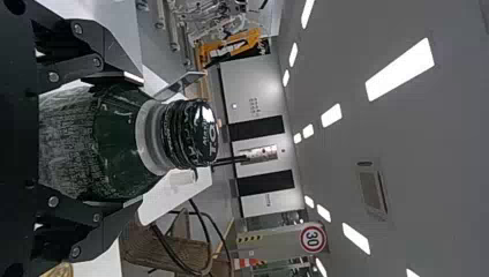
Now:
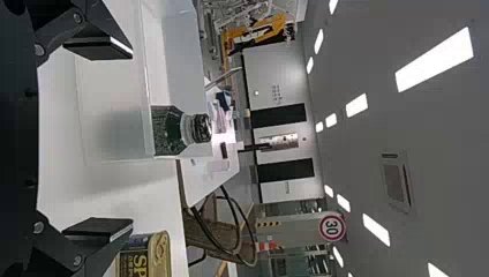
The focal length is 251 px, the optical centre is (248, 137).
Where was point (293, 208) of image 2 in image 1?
[275, 220]
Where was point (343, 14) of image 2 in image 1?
[313, 28]
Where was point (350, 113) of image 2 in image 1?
[325, 123]
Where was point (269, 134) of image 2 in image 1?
[248, 147]
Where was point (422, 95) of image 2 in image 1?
[391, 103]
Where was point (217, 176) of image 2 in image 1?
[182, 189]
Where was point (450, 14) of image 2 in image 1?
[410, 26]
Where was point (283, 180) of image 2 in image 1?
[264, 193]
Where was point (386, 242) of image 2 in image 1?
[367, 251]
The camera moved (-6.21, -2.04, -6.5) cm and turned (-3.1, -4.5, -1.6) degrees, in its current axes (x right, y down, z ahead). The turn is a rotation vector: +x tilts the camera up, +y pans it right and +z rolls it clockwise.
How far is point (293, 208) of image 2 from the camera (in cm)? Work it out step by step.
In image 1: (275, 220)
Lens distortion: small
With the camera's turn undone = (275, 220) rotated by (3.1, 4.5, 1.6) degrees = (292, 207)
Parallax in x = 292 - 293 = -1 px, too small to triangulate
Depth by eye ≈ 1061.9 cm
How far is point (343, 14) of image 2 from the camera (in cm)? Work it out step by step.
In image 1: (313, 28)
Lens distortion: small
With the camera's turn undone = (313, 28) rotated by (3.1, 4.5, 1.6) degrees = (340, 11)
Parallax in x = 340 - 343 = -3 px, too small to triangulate
Depth by eye ≈ 516.0 cm
